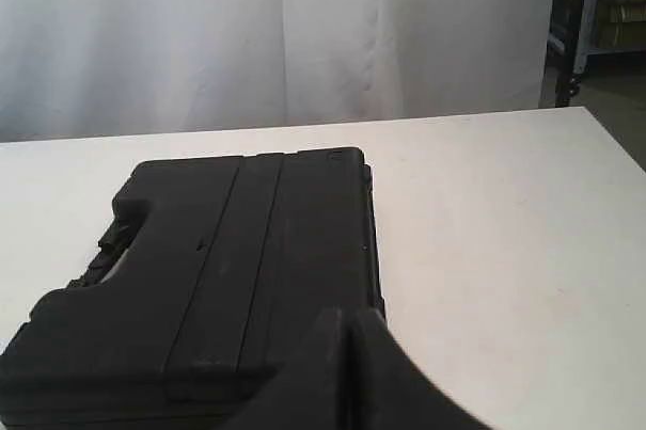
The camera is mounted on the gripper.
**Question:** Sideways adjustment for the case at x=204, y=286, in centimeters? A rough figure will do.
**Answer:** About 9cm to the left, I think.

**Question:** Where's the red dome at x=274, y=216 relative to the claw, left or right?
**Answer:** I can't spot any red dome.

